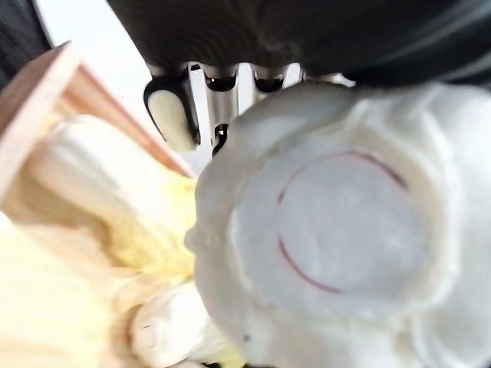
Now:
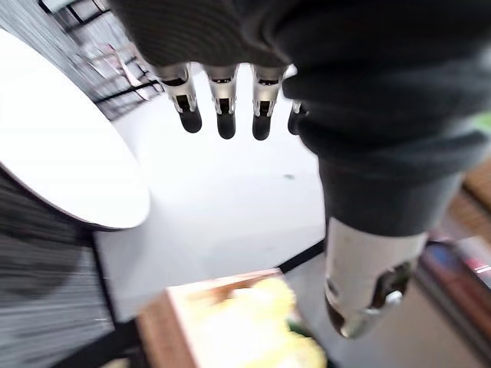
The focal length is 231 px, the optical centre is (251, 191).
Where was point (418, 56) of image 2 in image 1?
on the gripper
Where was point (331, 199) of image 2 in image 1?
on the gripper
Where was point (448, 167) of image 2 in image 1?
moved
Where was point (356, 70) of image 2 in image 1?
on the gripper
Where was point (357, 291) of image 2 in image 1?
moved
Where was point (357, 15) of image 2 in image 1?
on the gripper
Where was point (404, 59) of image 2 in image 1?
on the gripper
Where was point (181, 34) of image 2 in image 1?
on the gripper
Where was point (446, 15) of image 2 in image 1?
on the gripper
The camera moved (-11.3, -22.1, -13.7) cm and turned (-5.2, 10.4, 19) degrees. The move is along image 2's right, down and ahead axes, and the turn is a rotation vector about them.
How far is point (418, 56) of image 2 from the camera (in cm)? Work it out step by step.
Same point in image 1: it moves with the camera, so can't triangulate
Depth by eye ≈ 4.5 cm
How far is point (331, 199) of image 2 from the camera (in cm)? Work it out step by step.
Same point in image 1: it moves with the camera, so can't triangulate
Depth by eye ≈ 8.1 cm
